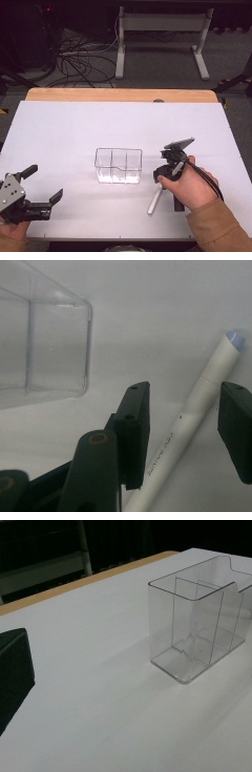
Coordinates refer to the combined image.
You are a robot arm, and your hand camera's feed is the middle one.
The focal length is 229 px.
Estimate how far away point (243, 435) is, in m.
0.073
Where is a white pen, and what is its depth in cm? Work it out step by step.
Pixel: (190, 418)
Endpoints: (175, 419), (197, 432)
Span in pixels = √((197 - 175)² + (432 - 419)²) = 26 px
True span ≈ 1.4 cm
Depth = focal length × true span / span in pixels = 229 × 1.4 / 26 = 12.3 cm
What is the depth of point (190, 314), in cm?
12.9
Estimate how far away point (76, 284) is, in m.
0.143
